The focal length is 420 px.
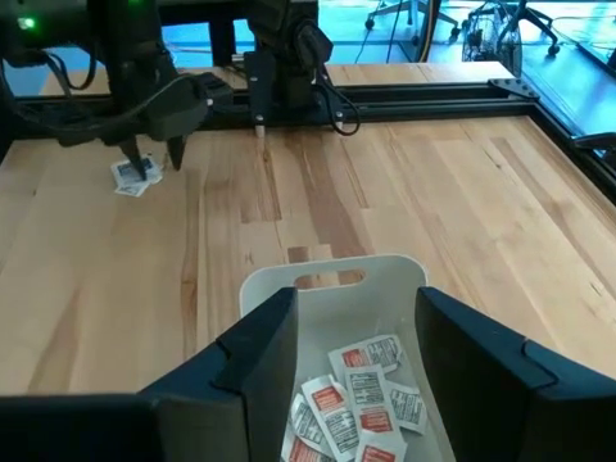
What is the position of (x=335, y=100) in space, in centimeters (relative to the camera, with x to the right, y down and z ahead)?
(3.9, -18.3, 58.1)

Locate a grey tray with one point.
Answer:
(335,275)

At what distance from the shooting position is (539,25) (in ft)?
9.87

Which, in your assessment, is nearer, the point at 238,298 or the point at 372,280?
the point at 372,280

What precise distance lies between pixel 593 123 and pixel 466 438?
110.56 inches

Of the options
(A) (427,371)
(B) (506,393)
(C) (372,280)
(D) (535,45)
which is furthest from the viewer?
(D) (535,45)

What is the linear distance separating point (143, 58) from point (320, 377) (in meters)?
0.32

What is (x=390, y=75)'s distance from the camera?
680 millimetres

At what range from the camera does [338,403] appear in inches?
12.23

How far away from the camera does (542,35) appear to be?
10.126 feet

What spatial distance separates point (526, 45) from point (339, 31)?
4.645 feet

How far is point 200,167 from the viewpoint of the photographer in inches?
20.01

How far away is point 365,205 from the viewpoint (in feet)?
1.56

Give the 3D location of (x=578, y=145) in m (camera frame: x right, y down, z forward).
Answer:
(0.365, -0.115, 0.543)

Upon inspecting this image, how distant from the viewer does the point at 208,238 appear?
0.43m

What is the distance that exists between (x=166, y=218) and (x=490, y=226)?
0.36m

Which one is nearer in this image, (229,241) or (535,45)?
(229,241)

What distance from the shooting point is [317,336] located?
1.155ft
